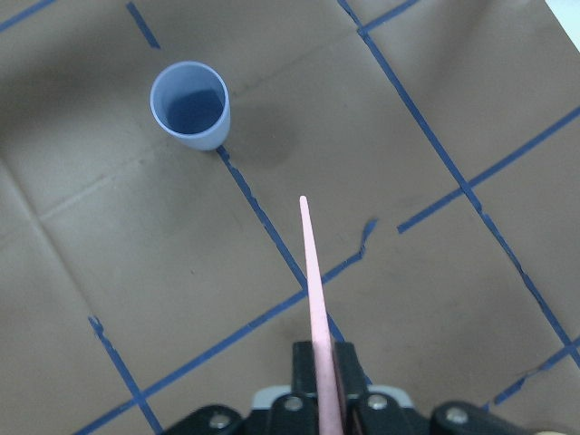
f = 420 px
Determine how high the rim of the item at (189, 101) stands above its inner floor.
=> 4.1 in.
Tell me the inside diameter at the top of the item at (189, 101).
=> 3.0 in.
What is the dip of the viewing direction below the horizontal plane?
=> 85 deg.
